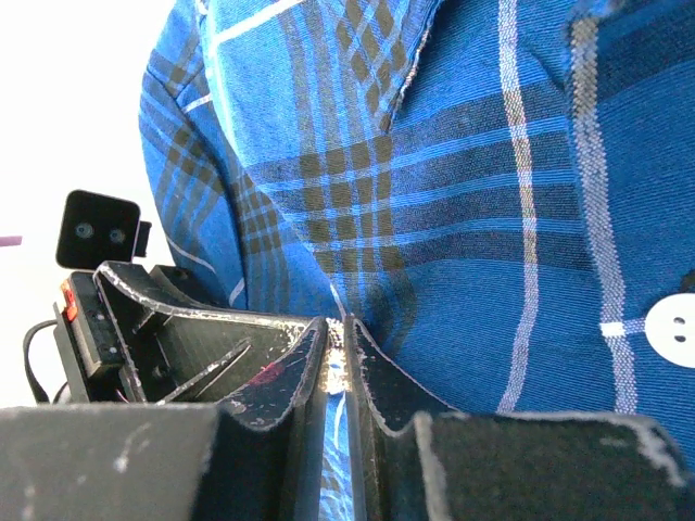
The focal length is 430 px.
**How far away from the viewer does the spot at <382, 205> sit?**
12.4 centimeters

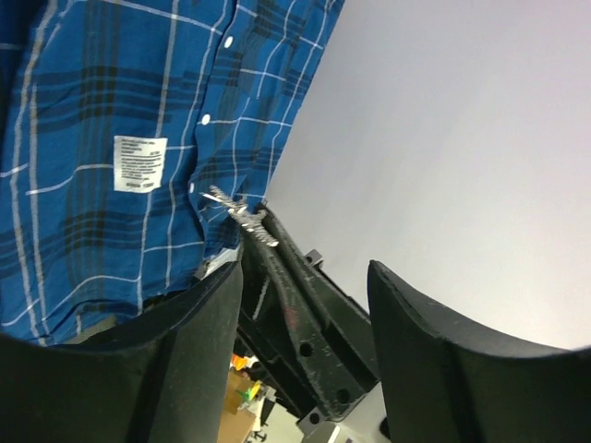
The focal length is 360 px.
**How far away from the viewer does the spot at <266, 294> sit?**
21.4 centimeters

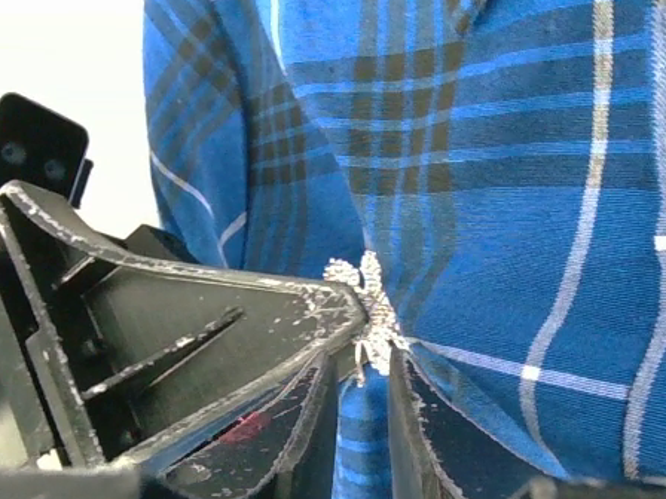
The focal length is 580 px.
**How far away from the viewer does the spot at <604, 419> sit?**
10.6 centimeters

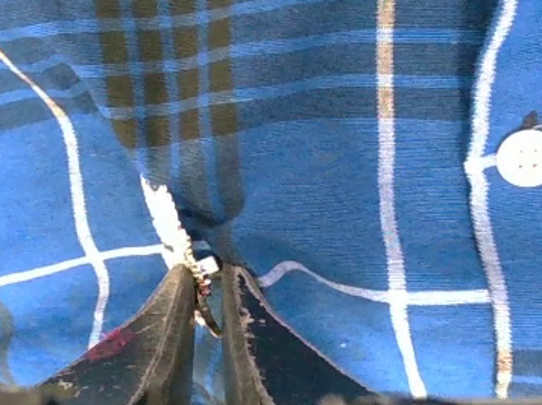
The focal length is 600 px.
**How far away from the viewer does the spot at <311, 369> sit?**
8.5 centimeters

